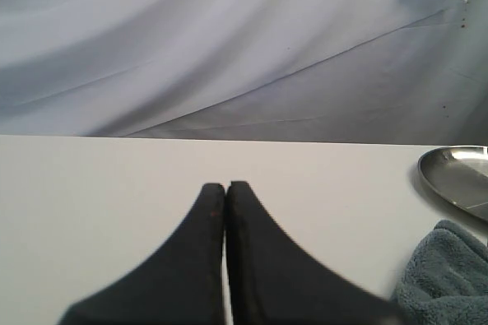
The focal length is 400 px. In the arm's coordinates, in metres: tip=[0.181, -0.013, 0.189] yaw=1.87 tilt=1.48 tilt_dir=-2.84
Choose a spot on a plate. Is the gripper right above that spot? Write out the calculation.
Plate: pixel (458, 178)
Where the gripper would land: below the picture
Error right in the picture ≈ 0.250 m
Error up in the picture ≈ 0.269 m
Picture right, in the arm's axes = (cos(yaw), sin(yaw)) = (cos(1.87), sin(1.87)) = (-0.295, 0.956)
Picture up, in the arm's axes = (-sin(yaw), cos(yaw)) = (-0.956, -0.295)
Move = error right · picture right + error up · picture up = 0.250 · (-0.295, 0.956) + 0.269 · (-0.956, -0.295) = (-0.331, 0.160) m
Target = tip + move = (0.181, -0.013) + (-0.331, 0.160) = (-0.150, 0.147) m
Length of the move = √((-0.331)² + 0.160²) = 0.368 m
Lined up (within 0.02 m)? 0.368 ≥ 0.02, so no
